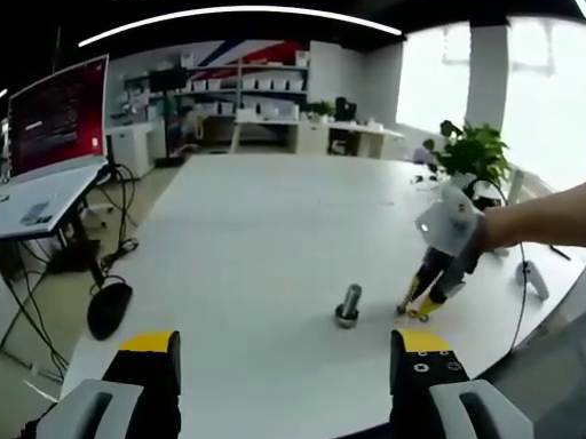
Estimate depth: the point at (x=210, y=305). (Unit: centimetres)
~34.4 centimetres.
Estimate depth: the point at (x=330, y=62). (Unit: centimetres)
~471.2 centimetres.
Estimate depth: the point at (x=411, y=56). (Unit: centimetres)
~326.2 centimetres.
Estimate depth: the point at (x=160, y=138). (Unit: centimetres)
~329.7 centimetres.
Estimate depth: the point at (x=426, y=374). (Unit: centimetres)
~6.5 centimetres.
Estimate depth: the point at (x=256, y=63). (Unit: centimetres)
~462.1 centimetres.
